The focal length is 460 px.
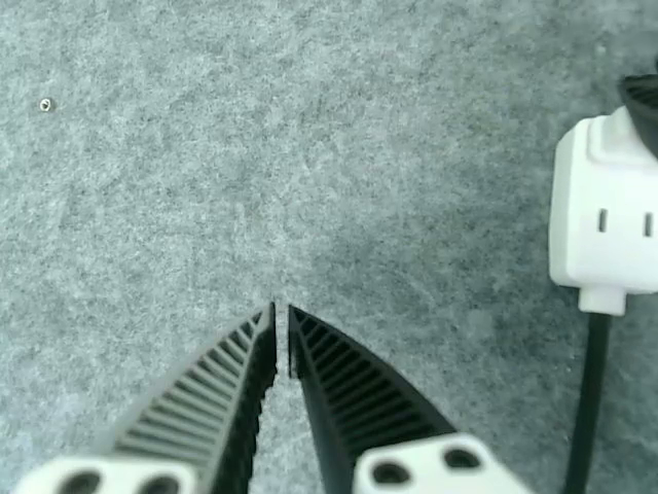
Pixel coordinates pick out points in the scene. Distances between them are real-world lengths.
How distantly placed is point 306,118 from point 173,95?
0.056 m

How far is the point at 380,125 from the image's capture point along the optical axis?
6.59 inches

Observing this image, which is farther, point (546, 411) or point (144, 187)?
point (144, 187)

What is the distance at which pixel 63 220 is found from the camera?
7.30 inches

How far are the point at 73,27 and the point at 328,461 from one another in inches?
8.04

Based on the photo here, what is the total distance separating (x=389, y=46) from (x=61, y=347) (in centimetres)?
16.8

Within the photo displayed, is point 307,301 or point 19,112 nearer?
point 307,301

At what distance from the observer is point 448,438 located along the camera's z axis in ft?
0.257

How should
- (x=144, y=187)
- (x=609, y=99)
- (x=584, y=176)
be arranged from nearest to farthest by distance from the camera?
(x=584, y=176)
(x=609, y=99)
(x=144, y=187)

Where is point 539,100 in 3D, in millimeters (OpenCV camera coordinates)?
(72, -50, 158)

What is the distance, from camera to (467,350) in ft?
0.499

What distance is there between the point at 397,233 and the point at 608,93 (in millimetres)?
83

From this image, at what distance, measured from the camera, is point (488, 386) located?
150mm

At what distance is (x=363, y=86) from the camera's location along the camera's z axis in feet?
0.559

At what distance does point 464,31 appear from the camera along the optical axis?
0.545 feet

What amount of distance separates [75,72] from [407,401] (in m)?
0.190

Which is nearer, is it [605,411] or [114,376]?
[605,411]

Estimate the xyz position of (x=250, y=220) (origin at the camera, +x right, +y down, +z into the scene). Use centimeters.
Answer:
(-2.8, -1.0, 17.1)

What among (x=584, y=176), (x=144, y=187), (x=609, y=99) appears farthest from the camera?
(x=144, y=187)

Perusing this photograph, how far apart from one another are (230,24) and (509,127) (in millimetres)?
113

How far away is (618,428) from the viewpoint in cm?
14.1

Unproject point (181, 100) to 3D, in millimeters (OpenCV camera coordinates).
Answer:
(-57, -58, 183)

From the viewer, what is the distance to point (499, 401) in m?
0.149
